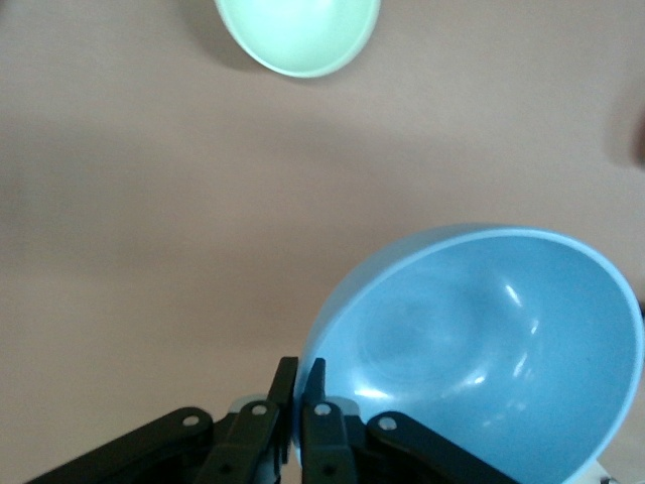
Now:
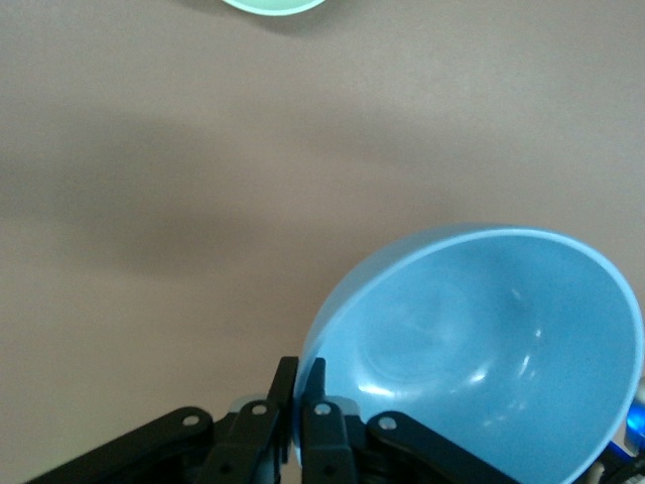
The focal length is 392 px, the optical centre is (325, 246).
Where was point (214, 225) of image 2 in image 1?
[249, 240]
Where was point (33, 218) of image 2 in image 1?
[103, 244]
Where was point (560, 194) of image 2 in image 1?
[526, 196]
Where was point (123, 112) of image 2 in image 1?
[178, 153]
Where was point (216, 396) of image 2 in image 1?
[249, 390]
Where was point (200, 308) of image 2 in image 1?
[237, 312]
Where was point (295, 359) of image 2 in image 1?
on the gripper
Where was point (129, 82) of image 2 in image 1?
[184, 129]
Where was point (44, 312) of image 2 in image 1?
[108, 324]
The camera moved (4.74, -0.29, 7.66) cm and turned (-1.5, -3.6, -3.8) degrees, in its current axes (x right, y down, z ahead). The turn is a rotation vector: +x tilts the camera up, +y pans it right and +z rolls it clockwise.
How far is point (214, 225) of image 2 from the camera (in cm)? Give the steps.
Match in image 1: (249, 240)
Lens distortion: small
With the camera's turn undone = (249, 240) rotated by (1.5, 3.6, 3.8) degrees = (275, 226)
Shift in x = 275 - 214 = 61 px
Pixels from centre = 275 - 325 = -50 px
Depth = (focal length × move right - pixels from centre × move ahead) / shift = (392 × 4.74 - (-50) × 7.66) / 61 = (1858.08 - (-383)) / 61 = 2241.08 / 61 = 36.7 cm
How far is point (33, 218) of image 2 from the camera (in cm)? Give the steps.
Match in image 1: (103, 244)
Lens distortion: small
With the camera's turn undone = (103, 244) rotated by (1.5, 3.6, 3.8) degrees = (135, 221)
Shift in x = 135 - 33 = 102 px
Pixels from centre = 135 - 325 = -190 px
Depth = (focal length × move right - pixels from centre × move ahead) / shift = (392 × 4.74 - (-190) × 7.66) / 102 = (1858.08 - (-1455.4)) / 102 = 3313.48 / 102 = 32.5 cm
